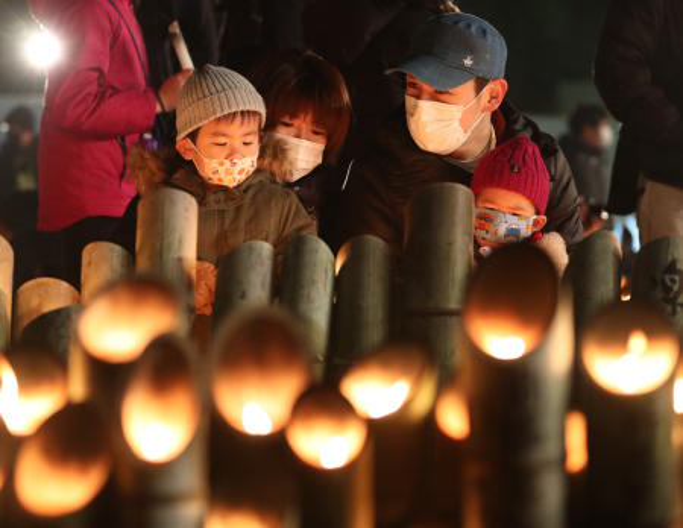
From where the picture was taken, the bamboo lantern at pixel <255, 407> is about 1.77 meters away.
The distance of the blue baseball cap at pixel <456, 52> from the child wearing knit hat at pixel <222, 172> is about 0.56 meters.
The distance from the camera to the child wearing knit hat at pixel <222, 172> is 2.80 meters.
Measured from the camera, the bamboo tube at pixel <439, 267> is 1.99 meters away.
Weighing the man wearing blue cap at pixel <446, 132> against the point at <451, 213> for camera distance, the nearer is the point at <451, 213>.
